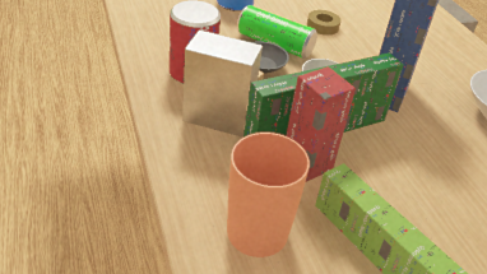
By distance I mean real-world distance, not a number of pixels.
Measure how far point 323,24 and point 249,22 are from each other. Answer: ~6 in.
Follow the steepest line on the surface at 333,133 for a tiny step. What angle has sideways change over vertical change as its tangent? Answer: ~0°.
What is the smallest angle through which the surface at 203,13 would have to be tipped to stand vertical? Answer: ~90°.
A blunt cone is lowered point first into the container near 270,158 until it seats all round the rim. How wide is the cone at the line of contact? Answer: ~3 in.
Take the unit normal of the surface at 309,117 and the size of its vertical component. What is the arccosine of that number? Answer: ~90°.
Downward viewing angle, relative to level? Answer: ~41°.
